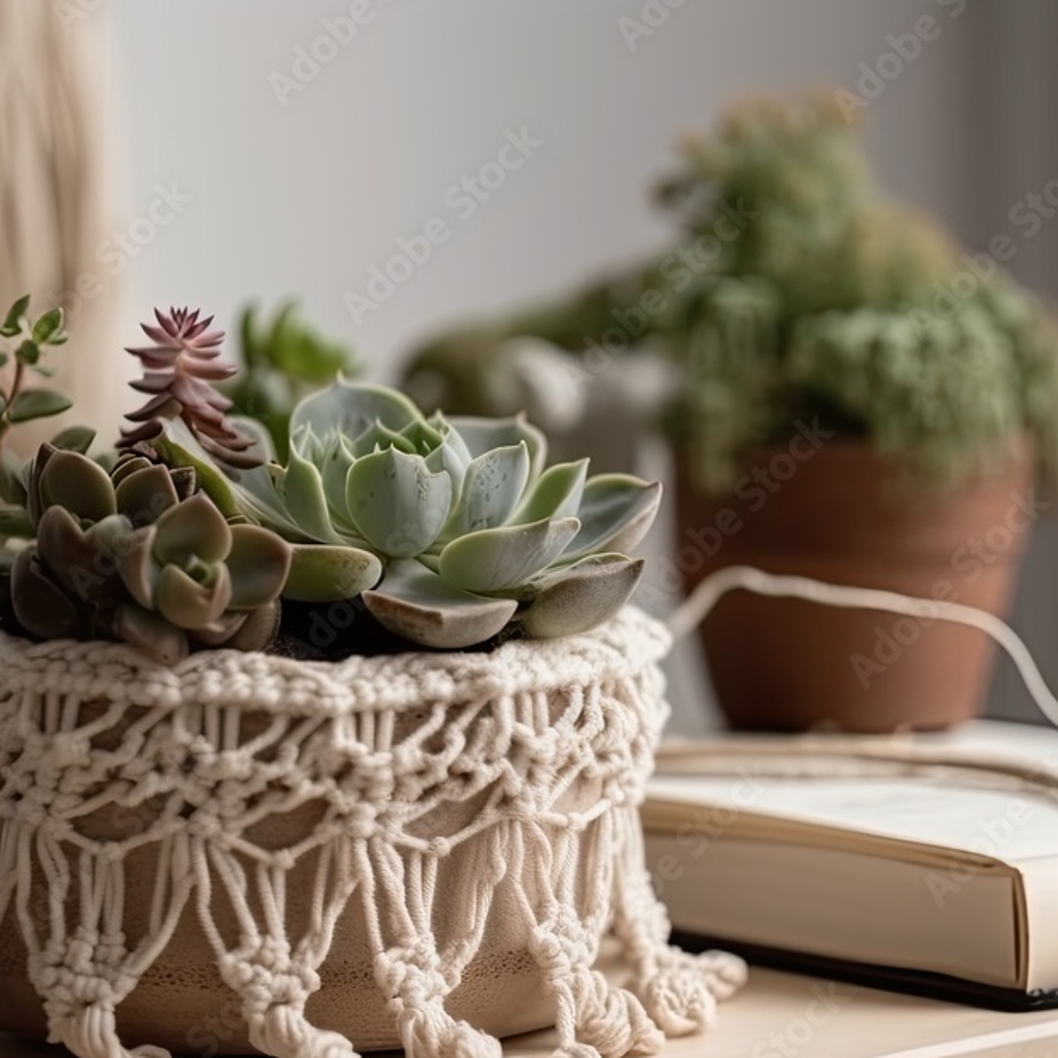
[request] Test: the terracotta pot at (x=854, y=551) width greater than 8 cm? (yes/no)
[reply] Yes.
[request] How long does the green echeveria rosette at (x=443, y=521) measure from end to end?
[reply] Approx. 11.5 cm.
